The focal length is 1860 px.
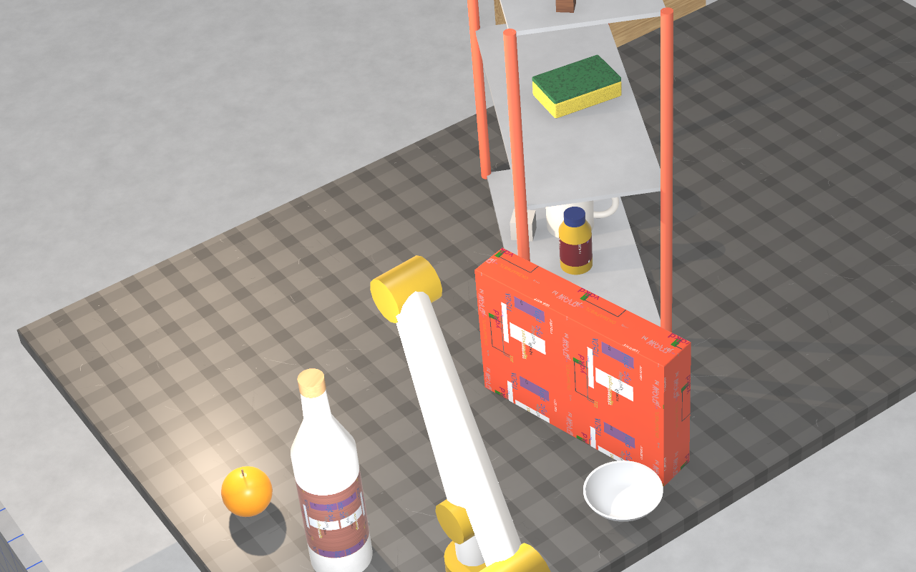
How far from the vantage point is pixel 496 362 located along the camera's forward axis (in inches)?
94.80

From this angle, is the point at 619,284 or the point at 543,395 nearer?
the point at 543,395

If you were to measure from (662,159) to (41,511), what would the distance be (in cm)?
178.7

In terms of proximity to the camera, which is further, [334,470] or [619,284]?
[619,284]

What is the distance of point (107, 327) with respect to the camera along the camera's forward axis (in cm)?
260.6

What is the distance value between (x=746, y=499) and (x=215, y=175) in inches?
61.78

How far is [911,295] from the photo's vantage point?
253.5cm

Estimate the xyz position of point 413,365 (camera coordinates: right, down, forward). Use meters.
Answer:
(-0.049, 0.088, 2.037)

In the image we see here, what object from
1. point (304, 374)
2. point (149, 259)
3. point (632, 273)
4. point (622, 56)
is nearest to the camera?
point (304, 374)

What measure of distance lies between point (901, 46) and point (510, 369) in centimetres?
100.0

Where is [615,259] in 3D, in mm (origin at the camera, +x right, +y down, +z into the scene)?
(223, -38, 2628)

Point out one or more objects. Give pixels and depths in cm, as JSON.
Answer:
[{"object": "sponge", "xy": [577, 86], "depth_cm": 245.2}, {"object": "bowl", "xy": [622, 490], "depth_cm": 229.9}]

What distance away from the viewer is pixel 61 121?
15.056 ft

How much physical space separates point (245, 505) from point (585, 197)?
56.8 centimetres

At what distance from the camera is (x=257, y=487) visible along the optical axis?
228.4 centimetres

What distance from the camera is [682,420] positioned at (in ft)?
7.434

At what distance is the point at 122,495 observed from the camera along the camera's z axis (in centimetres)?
362.1

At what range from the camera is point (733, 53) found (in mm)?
2999
